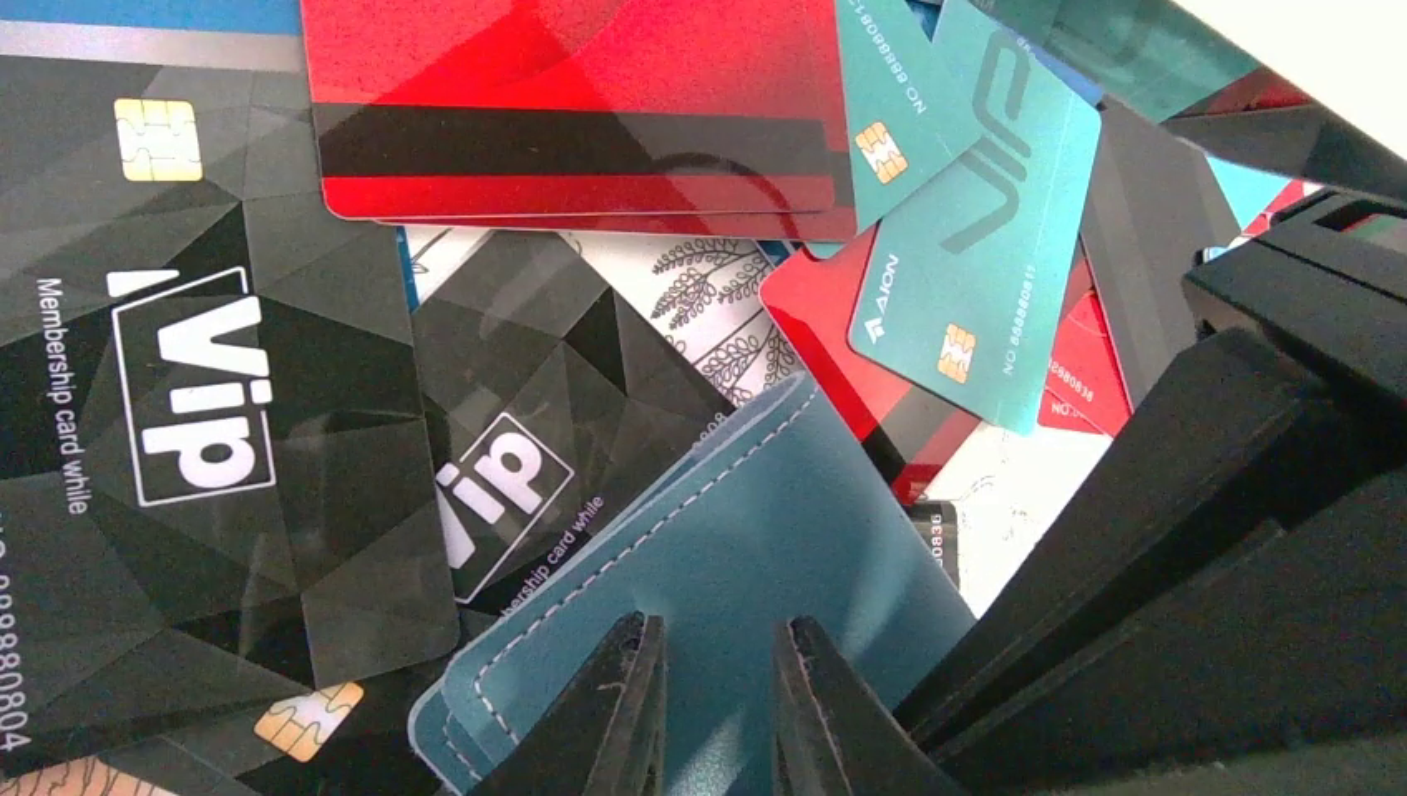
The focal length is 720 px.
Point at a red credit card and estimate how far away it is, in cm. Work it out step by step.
Location: (535, 106)
Endpoints: (314, 109), (843, 109)
Size in pixels = 843 − 314 = 529 px
Real size ≈ 9.1 cm
Depth = focal length × real size / size in pixels = 720 × 9.1 / 529 = 12.4 cm
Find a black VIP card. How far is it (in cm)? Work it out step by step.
Location: (226, 581)
Endpoints: (229, 68), (229, 710)
Size in pixels = 710 − 68 = 642 px
Real size ≈ 8.6 cm
Depth = focal length × real size / size in pixels = 720 × 8.6 / 642 = 9.6 cm
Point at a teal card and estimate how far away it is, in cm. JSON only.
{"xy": [954, 322], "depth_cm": 14.9}
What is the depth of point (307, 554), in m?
0.096
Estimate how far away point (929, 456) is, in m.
0.145
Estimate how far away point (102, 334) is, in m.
0.089
